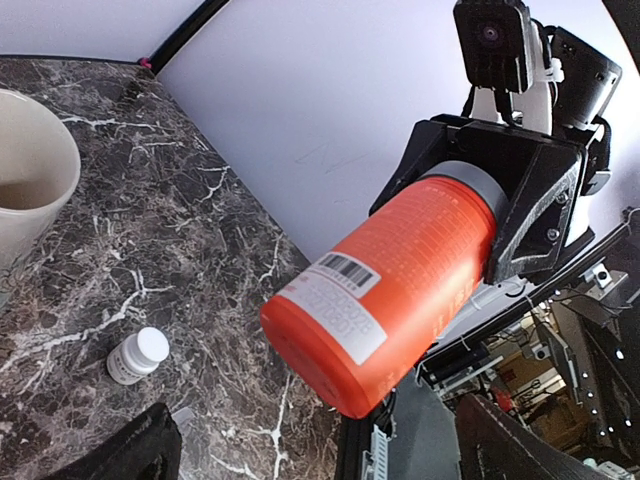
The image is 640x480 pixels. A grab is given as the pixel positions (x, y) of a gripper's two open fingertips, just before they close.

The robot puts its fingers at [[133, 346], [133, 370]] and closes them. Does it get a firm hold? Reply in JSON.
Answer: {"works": false, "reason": "too_narrow"}

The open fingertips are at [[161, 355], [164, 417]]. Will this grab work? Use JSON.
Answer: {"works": false, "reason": "slips"}

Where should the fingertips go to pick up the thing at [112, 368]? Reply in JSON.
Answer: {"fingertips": [[114, 331], [155, 385]]}

